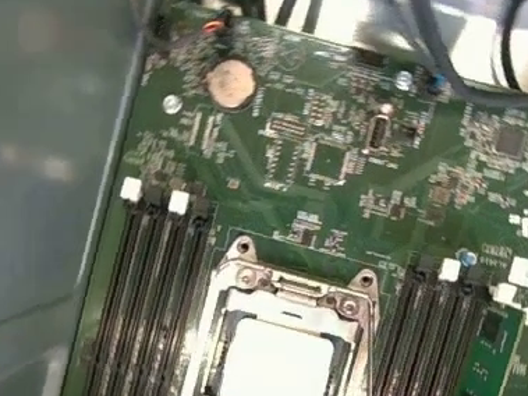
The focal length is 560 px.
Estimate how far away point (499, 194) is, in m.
0.240
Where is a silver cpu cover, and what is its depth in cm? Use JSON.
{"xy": [280, 342], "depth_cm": 23.7}
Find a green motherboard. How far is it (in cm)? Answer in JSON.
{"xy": [506, 243], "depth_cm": 24.1}
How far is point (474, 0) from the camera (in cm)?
24.8
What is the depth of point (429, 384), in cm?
24.1
